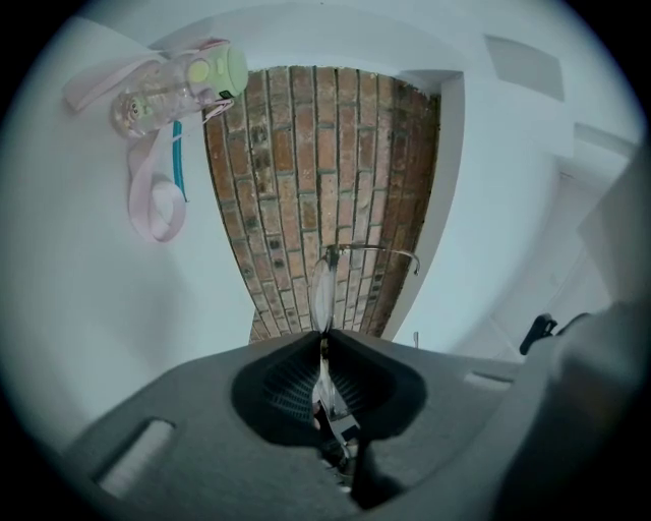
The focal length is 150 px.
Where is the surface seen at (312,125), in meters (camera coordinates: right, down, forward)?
(-0.034, -0.350, 0.327)

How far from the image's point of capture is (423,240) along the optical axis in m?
0.515

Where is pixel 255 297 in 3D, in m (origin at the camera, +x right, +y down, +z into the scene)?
(-0.295, 0.163, 0.605)

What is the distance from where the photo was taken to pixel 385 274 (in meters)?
0.681

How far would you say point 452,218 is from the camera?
0.378m

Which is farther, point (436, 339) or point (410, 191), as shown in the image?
point (436, 339)

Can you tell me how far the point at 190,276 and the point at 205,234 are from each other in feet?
0.390

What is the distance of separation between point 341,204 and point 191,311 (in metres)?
0.484

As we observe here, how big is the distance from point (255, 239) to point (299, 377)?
0.463 m

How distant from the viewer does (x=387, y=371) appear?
54 mm

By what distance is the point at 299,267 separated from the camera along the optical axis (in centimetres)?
56.0

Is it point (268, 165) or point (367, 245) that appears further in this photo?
point (367, 245)

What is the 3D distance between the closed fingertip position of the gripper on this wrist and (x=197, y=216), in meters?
0.398

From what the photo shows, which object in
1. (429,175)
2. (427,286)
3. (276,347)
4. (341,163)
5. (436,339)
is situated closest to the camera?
(276,347)

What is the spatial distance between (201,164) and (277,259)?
14.52 inches

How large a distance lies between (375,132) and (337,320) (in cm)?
84.4

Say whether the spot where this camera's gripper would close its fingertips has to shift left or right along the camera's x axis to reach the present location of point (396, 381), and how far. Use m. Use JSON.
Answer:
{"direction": "right", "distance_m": 0.020}

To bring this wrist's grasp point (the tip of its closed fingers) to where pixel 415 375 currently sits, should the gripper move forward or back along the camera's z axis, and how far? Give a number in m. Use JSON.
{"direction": "back", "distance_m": 0.064}

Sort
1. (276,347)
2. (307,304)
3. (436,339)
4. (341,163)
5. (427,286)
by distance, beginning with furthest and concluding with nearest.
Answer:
(436,339)
(307,304)
(427,286)
(341,163)
(276,347)

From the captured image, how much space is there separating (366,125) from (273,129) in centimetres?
25.6

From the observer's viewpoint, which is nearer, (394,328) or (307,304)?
(307,304)

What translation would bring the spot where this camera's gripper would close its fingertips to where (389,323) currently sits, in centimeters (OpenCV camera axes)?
(38.6, 34.6, 76.6)

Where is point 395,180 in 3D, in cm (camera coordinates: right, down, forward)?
(22.7, -25.7, 44.7)

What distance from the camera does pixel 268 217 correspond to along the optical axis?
17.21 inches

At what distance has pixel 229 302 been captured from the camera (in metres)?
0.422

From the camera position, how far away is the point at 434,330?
0.821 m

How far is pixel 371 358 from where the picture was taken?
0.209 feet
